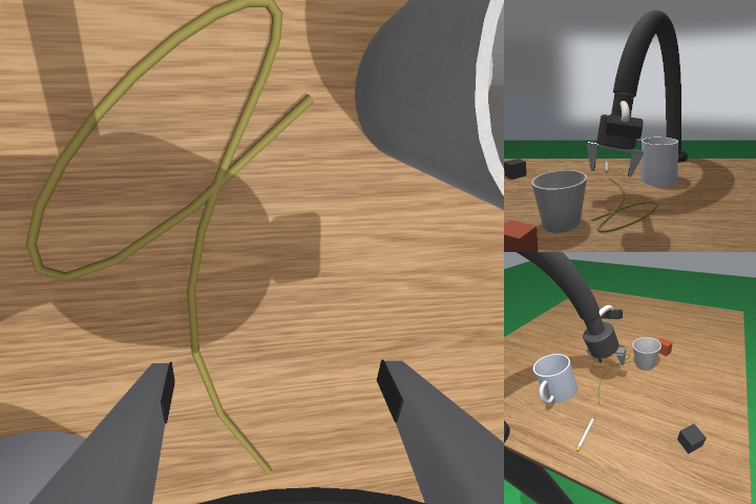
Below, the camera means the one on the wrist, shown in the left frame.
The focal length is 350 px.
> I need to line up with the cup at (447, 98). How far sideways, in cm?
About 3.6 cm right, I think.
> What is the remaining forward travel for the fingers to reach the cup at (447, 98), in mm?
About 6 mm, forward only.
